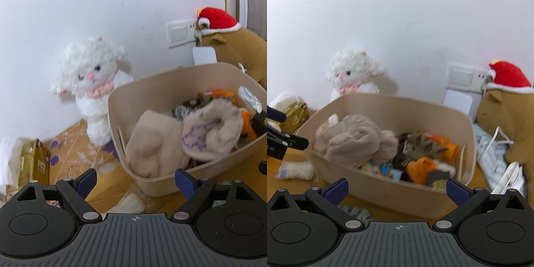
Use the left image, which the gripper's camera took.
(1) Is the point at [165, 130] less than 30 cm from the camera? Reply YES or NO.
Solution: YES
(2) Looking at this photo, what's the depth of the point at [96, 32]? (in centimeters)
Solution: 30.2 cm.
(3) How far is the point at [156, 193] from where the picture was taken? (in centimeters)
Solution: Depth: 22.6 cm.
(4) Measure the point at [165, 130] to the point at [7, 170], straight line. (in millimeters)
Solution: 317 mm
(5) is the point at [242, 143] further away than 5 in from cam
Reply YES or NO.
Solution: YES
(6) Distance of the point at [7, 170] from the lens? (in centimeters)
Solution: Close to 22.7 cm.
